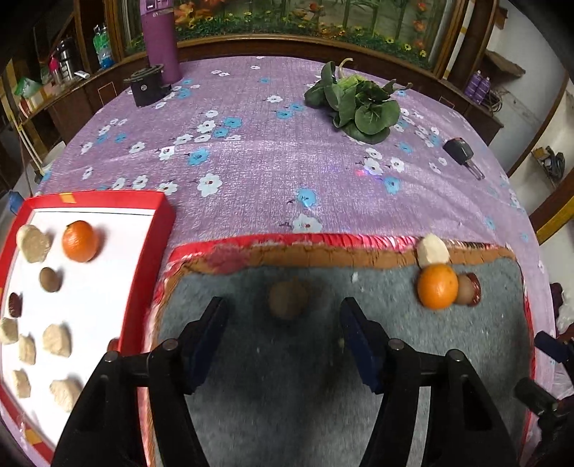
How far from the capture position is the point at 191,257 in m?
0.14

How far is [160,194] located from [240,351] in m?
0.12

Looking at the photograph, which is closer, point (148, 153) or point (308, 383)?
point (308, 383)

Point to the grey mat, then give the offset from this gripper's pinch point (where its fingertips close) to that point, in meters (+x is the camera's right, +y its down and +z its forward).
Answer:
[323,395], offset (0.023, 0.055, -0.024)

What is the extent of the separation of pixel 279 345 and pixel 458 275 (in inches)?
5.70

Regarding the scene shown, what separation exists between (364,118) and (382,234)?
155mm

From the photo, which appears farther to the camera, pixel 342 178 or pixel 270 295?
pixel 342 178

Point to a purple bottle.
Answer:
(161, 39)

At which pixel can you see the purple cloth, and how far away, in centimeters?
[250,151], 20.4 centimeters

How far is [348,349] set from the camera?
121 mm

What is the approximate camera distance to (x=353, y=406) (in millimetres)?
104

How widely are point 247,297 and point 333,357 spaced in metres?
0.06

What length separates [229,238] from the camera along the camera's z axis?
0.473 ft

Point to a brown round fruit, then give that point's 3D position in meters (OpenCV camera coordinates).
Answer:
(287,300), at (0.002, 0.031, 0.116)

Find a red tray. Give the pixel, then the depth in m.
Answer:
(150, 251), 0.123 m

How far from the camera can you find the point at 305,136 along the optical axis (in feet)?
0.74

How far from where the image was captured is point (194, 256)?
13.8 centimetres

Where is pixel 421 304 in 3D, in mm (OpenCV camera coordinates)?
(102, 46, 137)

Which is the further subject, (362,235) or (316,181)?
(316,181)

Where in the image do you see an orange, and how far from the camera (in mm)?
(437, 286), 120 mm

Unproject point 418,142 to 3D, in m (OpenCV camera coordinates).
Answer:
(0.199, -0.149, 0.259)

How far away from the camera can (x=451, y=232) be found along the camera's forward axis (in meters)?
0.17

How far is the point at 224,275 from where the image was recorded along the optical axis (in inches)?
5.22
